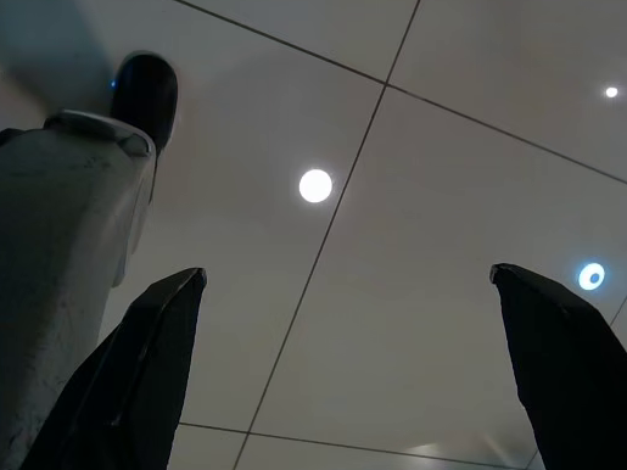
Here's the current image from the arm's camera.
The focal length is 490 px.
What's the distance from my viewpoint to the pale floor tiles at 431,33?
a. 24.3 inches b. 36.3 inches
a.
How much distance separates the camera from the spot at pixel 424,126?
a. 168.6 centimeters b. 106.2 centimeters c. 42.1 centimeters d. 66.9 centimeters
d.
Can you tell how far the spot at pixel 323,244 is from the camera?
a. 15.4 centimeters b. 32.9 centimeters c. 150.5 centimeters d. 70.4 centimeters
d.
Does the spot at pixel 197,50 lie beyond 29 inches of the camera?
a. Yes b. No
b.
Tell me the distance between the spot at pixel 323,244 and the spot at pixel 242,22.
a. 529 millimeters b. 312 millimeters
b.
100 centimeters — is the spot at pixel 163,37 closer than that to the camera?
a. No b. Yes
b.
